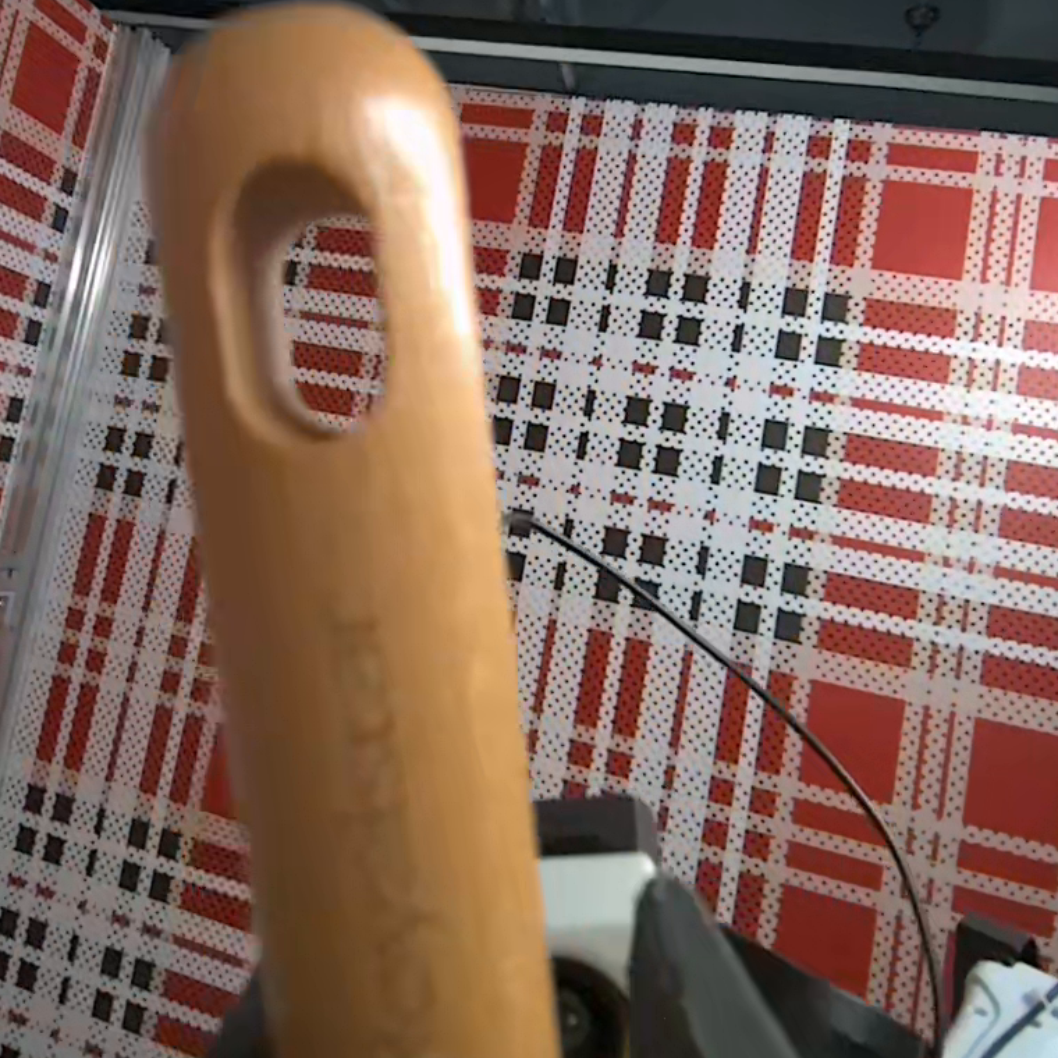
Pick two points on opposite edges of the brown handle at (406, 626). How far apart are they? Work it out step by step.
Real span ≈ 2.0 cm
Edges: (219, 647), (508, 615)
Span in the image = √((508 − 219)² + (647 − 615)²) = 291 px
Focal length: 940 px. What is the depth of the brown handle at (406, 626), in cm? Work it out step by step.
Depth = focal length × real span ÷ span in the image = 940 × 2.0 ÷ 291 = 6.5 cm
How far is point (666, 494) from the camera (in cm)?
75.4
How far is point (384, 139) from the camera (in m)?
0.063
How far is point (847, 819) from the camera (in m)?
0.691
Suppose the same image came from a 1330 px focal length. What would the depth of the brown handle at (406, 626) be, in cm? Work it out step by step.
Depth = focal length × real span ÷ span in the image = 1330 × 2.0 ÷ 291 = 9.1 cm
